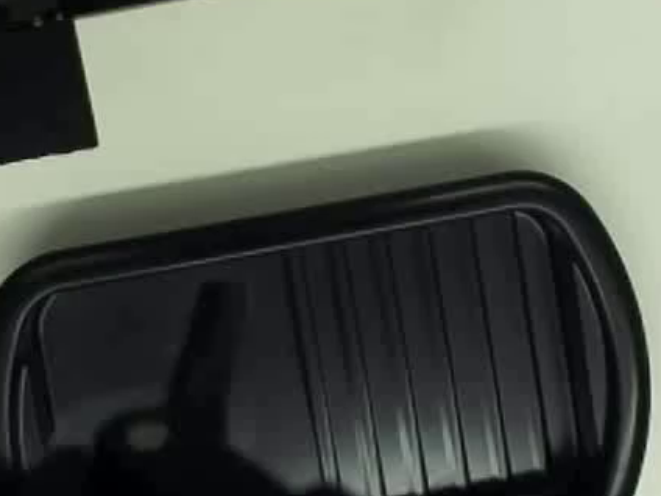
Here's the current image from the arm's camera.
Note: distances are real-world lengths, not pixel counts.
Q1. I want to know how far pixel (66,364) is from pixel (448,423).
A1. Around 0.158 meters.

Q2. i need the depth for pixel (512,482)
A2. Around 0.482 meters.

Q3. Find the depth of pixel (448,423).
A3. Around 0.478 meters.

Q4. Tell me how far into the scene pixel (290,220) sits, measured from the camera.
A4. Around 0.443 meters.

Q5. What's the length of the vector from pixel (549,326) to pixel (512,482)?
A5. Around 0.067 meters.

